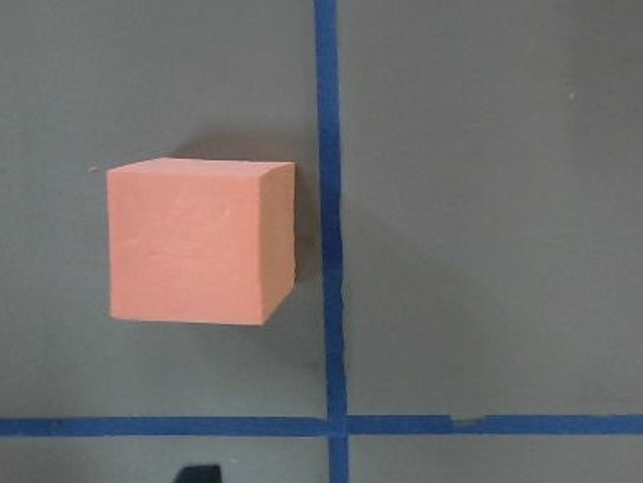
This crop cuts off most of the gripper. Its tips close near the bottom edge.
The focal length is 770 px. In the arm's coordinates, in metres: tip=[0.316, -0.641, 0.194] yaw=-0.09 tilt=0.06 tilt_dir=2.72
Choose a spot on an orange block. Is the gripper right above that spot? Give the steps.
Orange block: pixel (199, 229)
Spot straight below the gripper: (451, 293)
Gap right in the picture ≈ -0.095 m
Gap up in the picture ≈ 0.040 m
Picture right, in the arm's axes = (cos(yaw), sin(yaw)) = (cos(-0.09), sin(-0.09)) = (0.996, -0.090)
Picture up, in the arm's axes = (-sin(yaw), cos(yaw)) = (0.090, 0.996)
Move = gap right × picture right + gap up × picture up = -0.095 × (0.996, -0.090) + 0.040 × (0.090, 0.996) = (-0.091, 0.048) m
Target = tip + move = (0.316, -0.641) + (-0.091, 0.048) = (0.225, -0.593) m
Length of the move = √((-0.091)² + 0.048²) = 0.103 m
Lined up (within 0.02 m)? 0.103 ≥ 0.02, so no
